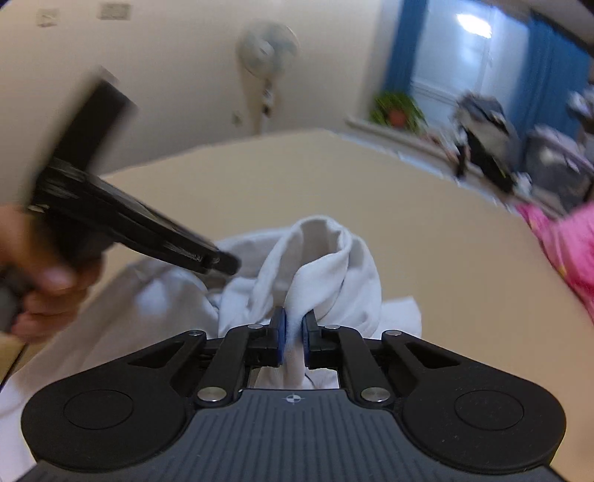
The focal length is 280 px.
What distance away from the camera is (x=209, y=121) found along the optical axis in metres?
1.78

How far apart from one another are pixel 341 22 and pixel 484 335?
2.13m

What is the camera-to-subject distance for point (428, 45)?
1831 mm

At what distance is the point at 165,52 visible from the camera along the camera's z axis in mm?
1195

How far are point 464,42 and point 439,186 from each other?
2.02 metres

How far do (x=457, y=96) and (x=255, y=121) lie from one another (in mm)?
1829

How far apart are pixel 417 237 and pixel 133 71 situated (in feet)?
5.25

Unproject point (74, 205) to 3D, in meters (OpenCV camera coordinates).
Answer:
(-0.122, -0.024, 0.117)

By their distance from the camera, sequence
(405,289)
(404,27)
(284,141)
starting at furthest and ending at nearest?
(404,27) > (284,141) > (405,289)

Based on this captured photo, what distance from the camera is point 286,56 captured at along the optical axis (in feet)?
5.08

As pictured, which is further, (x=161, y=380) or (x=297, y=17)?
(x=297, y=17)

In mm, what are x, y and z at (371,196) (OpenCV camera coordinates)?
(207, -143, 723)

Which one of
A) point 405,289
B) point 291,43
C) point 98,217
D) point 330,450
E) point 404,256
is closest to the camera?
point 330,450

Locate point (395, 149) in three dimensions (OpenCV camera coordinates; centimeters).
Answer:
(69.1, -68.1, 174.0)

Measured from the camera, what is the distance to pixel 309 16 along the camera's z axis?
1565 mm

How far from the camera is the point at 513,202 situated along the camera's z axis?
4.687 feet

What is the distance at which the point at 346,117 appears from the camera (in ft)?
6.11

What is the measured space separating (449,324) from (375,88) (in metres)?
2.16

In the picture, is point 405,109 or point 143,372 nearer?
point 143,372

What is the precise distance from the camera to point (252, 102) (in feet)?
6.40

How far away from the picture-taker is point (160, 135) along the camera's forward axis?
4.954ft

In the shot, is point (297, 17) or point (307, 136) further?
point (297, 17)

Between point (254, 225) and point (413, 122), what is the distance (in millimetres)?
2052
